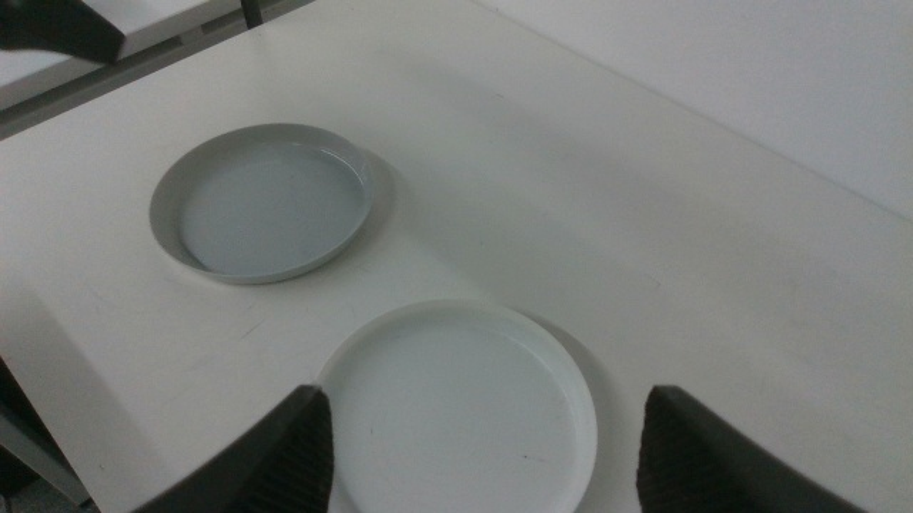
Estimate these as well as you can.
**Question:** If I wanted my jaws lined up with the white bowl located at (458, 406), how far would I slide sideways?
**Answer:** Left by 0.7 centimeters.

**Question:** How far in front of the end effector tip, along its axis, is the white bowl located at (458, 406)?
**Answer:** 27.4 centimeters.

